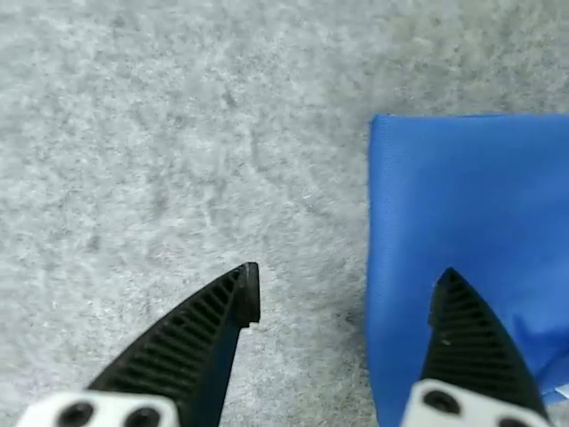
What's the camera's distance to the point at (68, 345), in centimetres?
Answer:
21.2 cm
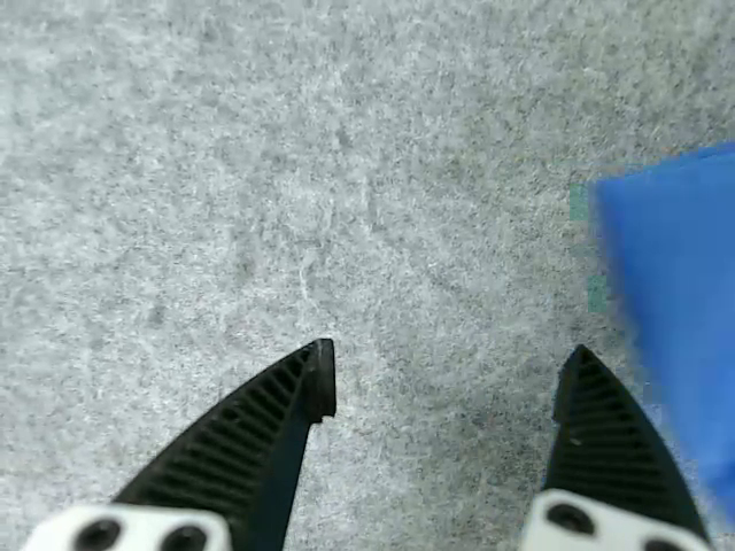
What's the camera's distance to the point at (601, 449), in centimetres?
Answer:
9.1 cm
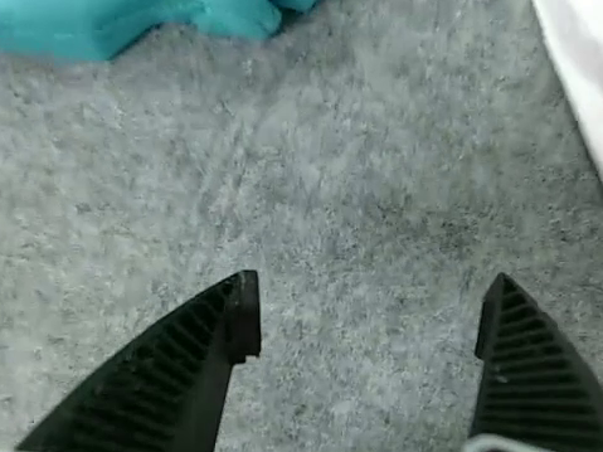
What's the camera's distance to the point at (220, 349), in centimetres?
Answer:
11.4 cm
